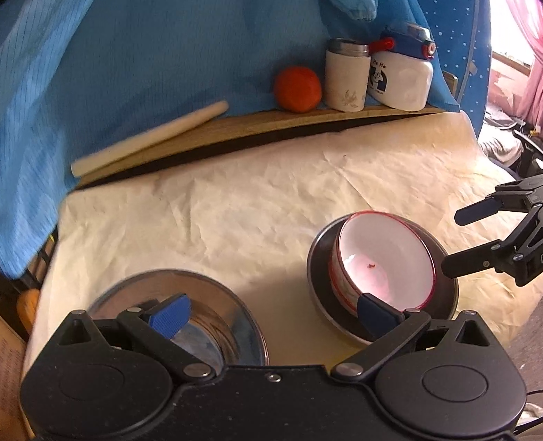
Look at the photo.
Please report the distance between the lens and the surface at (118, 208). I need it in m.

Estimated at 0.318 m.

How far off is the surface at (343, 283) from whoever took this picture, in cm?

14.6 cm, roughly.

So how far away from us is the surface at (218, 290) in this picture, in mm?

Its depth is about 197 mm.

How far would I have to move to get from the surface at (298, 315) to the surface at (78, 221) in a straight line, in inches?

approx 12.4 in

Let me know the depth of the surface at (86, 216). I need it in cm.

Estimated at 29.7 cm.

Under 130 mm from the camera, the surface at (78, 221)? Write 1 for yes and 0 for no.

0

